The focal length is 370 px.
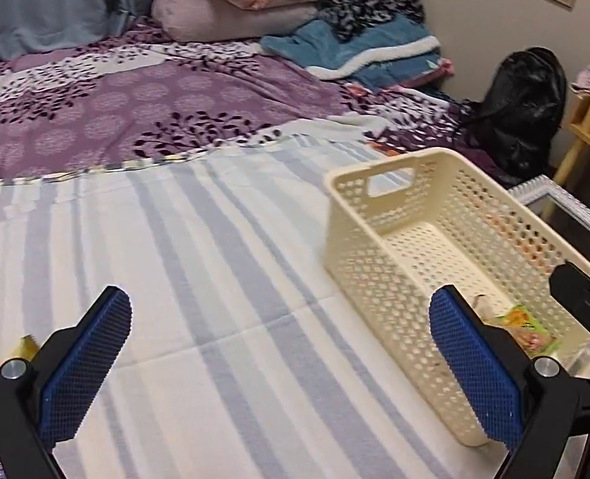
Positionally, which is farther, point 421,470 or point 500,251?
point 500,251

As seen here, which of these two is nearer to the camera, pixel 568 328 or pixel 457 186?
pixel 568 328

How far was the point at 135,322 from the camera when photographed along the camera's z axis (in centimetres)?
32.7

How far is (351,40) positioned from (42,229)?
1.043 m

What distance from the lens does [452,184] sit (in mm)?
422

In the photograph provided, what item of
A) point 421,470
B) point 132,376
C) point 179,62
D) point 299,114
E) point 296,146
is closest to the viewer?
point 421,470

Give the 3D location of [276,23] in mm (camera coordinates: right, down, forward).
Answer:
(-60, -747, 1138)

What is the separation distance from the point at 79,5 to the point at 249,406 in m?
1.380

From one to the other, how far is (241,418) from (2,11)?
146.8 centimetres

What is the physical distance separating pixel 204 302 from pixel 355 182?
0.191 m

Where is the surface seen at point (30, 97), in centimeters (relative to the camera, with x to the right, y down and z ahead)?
(-71.7, -36.0, 76.6)

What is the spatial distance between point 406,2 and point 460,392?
1.265 meters

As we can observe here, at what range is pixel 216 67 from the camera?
3.200ft

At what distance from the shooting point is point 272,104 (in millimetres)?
853

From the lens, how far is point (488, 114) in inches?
30.99

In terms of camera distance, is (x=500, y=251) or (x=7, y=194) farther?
(x=7, y=194)

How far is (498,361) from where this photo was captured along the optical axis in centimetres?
7.7

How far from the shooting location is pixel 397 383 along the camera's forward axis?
308mm

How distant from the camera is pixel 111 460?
0.747 feet

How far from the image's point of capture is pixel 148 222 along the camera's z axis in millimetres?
437

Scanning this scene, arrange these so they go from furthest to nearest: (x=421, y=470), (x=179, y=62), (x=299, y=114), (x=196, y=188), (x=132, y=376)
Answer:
(x=179, y=62), (x=299, y=114), (x=196, y=188), (x=132, y=376), (x=421, y=470)

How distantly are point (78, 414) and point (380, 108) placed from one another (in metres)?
0.990

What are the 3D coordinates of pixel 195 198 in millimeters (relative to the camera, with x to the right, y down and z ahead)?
(-134, -53, 487)
